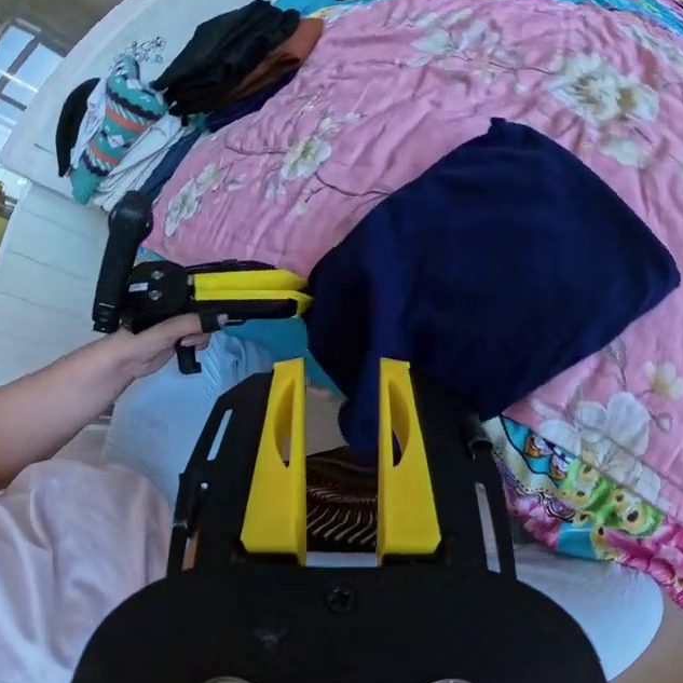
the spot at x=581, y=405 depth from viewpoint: 0.182 meters
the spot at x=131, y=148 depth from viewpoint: 0.552 meters
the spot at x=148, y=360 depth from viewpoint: 0.251 meters
